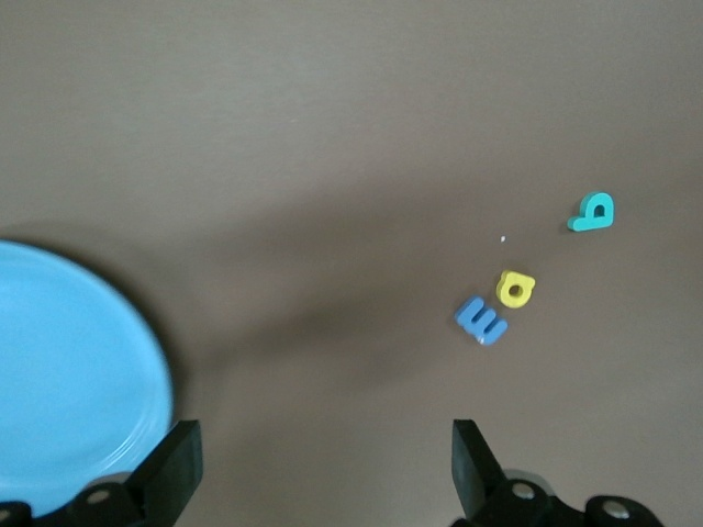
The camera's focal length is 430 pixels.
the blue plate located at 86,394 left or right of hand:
Left
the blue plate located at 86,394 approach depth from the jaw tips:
0.110 meters
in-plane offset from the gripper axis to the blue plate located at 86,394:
0.166 meters left and 0.031 meters down
